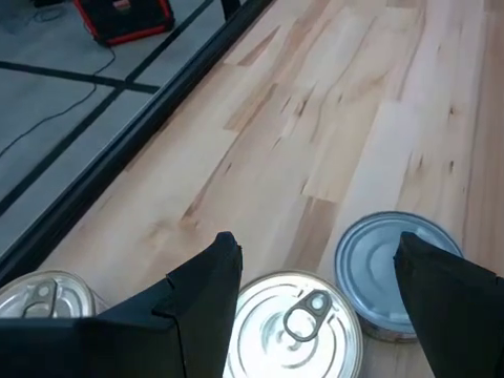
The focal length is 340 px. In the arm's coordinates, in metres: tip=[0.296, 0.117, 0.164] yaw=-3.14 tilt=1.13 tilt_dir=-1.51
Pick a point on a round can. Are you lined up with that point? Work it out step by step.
Round can: pixel (295, 332)
Where the gripper would land if lowered straight down: (329, 363)
Offset right in the image ≈ -0.018 m
Offset up in the image ≈ 0.018 m
Image right, in the arm's axes = (cos(yaw), sin(yaw)) = (cos(-3.14), sin(-3.14)) = (-1.000, -0.002)
Image up, in the arm's axes = (-sin(yaw), cos(yaw)) = (0.002, -1.000)
Move = offset right × image right + offset up × image up = -0.018 × (-1.000, -0.002) + 0.018 × (0.002, -1.000) = (0.018, -0.018) m
Target = tip + move = (0.296, 0.117) + (0.018, -0.018) = (0.314, 0.099) m
Distance to move = √(0.018² + (-0.018)²) = 0.025 m
Lined up (within 0.02 m)? 0.025 ≥ 0.02, so no
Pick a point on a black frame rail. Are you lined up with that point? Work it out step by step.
Black frame rail: pixel (34, 246)
Where the gripper would land if lowered straight down: (329, 363)
Offset right in the image ≈ -0.244 m
Offset up in the image ≈ 0.106 m
Image right, in the arm's axes = (cos(yaw), sin(yaw)) = (cos(-3.14), sin(-3.14)) = (-1.000, -0.002)
Image up, in the arm's axes = (-sin(yaw), cos(yaw)) = (0.002, -1.000)
Move = offset right × image right + offset up × image up = -0.244 × (-1.000, -0.002) + 0.106 × (0.002, -1.000) = (0.244, -0.106) m
Target = tip + move = (0.296, 0.117) + (0.244, -0.106) = (0.540, 0.011) m
Distance to move = √(0.244² + (-0.106)²) = 0.266 m
Lined up (within 0.02 m)? 0.266 ≥ 0.02, so no
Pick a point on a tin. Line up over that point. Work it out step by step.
Tin: pixel (45, 294)
Where the gripper would land if lowered straight down: (329, 363)
Offset right in the image ≈ -0.187 m
Offset up in the image ≈ 0.046 m
Image right, in the arm's axes = (cos(yaw), sin(yaw)) = (cos(-3.14), sin(-3.14)) = (-1.000, -0.002)
Image up, in the arm's axes = (-sin(yaw), cos(yaw)) = (0.002, -1.000)
Move = offset right × image right + offset up × image up = -0.187 × (-1.000, -0.002) + 0.046 × (0.002, -1.000) = (0.187, -0.046) m
Target = tip + move = (0.296, 0.117) + (0.187, -0.046) = (0.483, 0.071) m
Distance to move = √(0.187² + (-0.046)²) = 0.193 m
Lined up before moving (within 0.02 m)? 0.193 ≥ 0.02, so no
